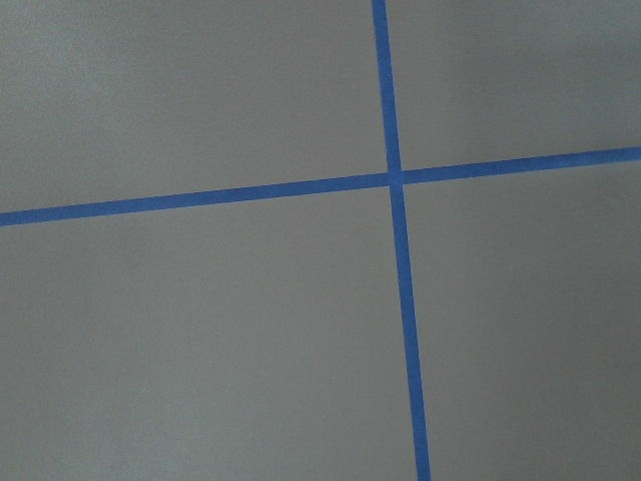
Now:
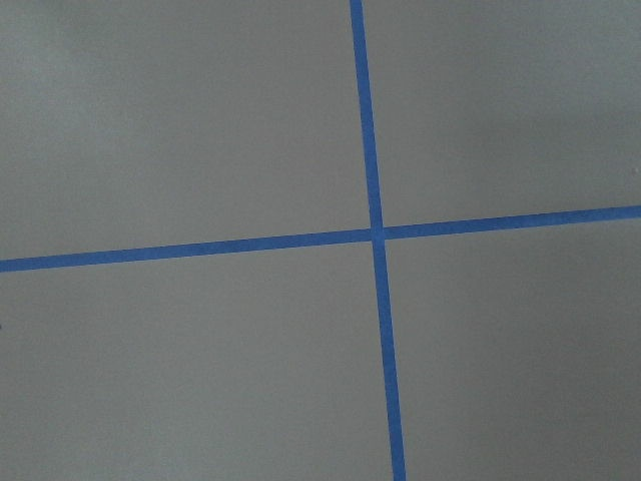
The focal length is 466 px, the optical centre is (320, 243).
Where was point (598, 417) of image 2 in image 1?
[628, 368]
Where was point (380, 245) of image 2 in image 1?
[398, 189]
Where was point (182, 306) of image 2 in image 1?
[187, 259]
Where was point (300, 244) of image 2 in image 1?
[312, 190]
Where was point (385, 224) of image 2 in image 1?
[403, 168]
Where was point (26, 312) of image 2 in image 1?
[21, 268]
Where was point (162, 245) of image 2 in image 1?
[163, 194]
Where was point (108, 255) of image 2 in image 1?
[105, 206]
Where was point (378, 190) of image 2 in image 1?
[395, 131]
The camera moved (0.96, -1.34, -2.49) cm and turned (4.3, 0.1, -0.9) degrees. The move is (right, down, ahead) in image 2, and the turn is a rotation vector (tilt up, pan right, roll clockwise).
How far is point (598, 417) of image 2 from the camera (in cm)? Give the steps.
In image 1: (628, 368)
Lens distortion: small
With the camera's turn undone = (628, 368) rotated by (-4.3, -0.1, 0.9) degrees = (632, 411)
Disparity in x = 632 - 598 = 34 px
Pixels from centre = 632 - 320 = 312 px
Depth = (focal length × move right - pixels from centre × move ahead) / disparity = (466 × 0.96 - 312 × (-2.49)) / 34 = (447.36 - (-776.88)) / 34 = 1224.24 / 34 = 36.0 cm
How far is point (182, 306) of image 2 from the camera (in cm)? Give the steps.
In image 1: (187, 259)
Lens distortion: small
With the camera's turn undone = (187, 259) rotated by (-4.3, -0.1, 0.9) degrees = (185, 292)
Disparity in y = 292 - 306 = -14 px
Pixels from centre = 292 - 243 = 49 px
Depth = (focal length × move down - pixels from centre × move ahead) / disparity = (466 × (-1.34) - 49 × (-2.49)) / (-14) = (-624.44 - (-122.01)) / (-14) = -502.43 / (-14) = 35.9 cm
